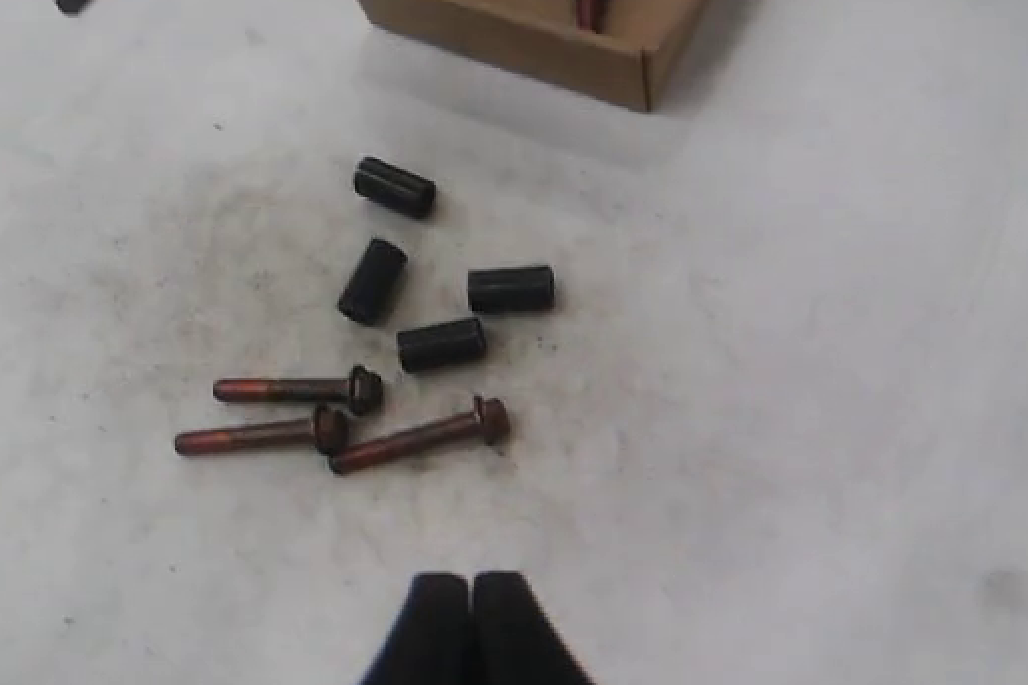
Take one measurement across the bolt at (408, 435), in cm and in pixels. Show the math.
Actual span ≈ 6.7 cm
Edge pixels: (344, 449), (506, 416)
Span in the image = sqrt((506 - 344)^2 + (449 - 416)^2) = 165 px
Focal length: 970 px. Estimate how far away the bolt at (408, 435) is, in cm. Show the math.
Distance = focal length * actual span / span in the image = 970 * 6.7 / 165 = 39.4 cm
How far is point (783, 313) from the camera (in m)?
0.371
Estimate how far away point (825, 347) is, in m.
0.363
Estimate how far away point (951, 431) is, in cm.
34.2
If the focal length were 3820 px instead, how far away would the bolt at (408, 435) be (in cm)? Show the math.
Distance = focal length * actual span / span in the image = 3820 * 6.7 / 165 = 155.1 cm
